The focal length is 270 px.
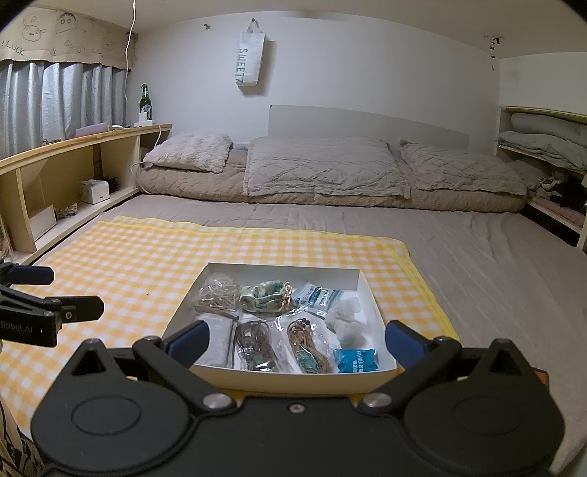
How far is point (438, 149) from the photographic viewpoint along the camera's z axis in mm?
1258

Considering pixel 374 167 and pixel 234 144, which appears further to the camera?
pixel 234 144

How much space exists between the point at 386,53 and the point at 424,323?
55.18 inches

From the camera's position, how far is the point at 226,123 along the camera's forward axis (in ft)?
4.33

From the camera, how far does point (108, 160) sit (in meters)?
1.04

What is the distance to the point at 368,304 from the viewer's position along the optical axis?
0.47 meters

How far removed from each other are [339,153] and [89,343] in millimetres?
1234

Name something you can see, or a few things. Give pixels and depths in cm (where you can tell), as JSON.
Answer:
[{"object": "shallow white box", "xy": [369, 290]}, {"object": "yellow checked cloth", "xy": [128, 264], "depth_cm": 58.8}, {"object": "grey packet", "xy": [220, 343], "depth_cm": 37.7}, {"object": "floral drawstring pouch", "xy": [264, 295], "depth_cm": 48.0}]

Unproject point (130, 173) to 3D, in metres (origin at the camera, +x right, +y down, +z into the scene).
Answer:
(-0.801, -0.384, 1.064)

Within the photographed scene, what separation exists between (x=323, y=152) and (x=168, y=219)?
0.73 metres

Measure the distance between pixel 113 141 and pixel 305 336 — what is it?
1271mm

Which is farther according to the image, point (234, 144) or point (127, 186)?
point (234, 144)

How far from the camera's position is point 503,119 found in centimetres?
119.4

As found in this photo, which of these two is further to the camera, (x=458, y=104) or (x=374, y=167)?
(x=458, y=104)

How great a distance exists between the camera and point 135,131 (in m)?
0.97

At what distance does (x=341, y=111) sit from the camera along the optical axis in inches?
50.77

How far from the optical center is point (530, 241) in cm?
81.3

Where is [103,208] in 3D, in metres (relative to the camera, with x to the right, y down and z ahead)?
(-0.765, -0.177, 0.843)
